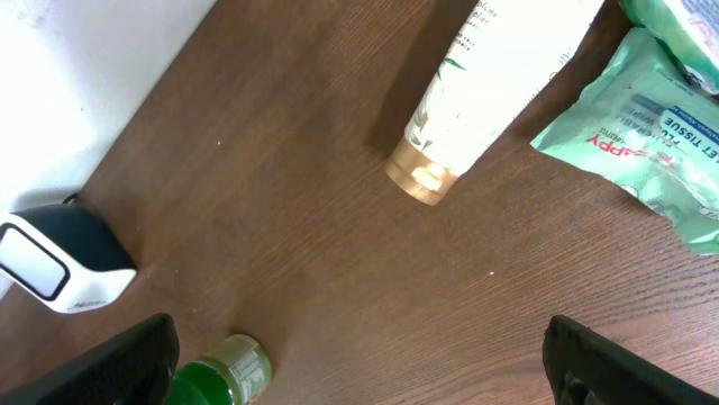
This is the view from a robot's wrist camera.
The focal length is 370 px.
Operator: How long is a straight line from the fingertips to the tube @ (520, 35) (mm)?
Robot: Around 196 mm
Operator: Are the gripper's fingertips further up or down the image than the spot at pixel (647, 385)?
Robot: Up
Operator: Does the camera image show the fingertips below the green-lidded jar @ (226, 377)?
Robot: No
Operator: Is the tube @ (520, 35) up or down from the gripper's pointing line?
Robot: Up
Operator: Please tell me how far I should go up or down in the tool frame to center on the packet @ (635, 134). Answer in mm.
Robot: Up by 23 mm
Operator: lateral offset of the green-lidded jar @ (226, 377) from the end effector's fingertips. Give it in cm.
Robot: Left by 12 cm
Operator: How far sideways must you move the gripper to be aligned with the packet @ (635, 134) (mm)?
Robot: Right by 149 mm
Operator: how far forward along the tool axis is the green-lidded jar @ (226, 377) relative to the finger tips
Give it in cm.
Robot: Around 15 cm
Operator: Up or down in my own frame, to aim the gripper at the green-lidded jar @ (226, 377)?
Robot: Down
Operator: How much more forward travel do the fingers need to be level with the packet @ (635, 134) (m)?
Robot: Around 0.12 m
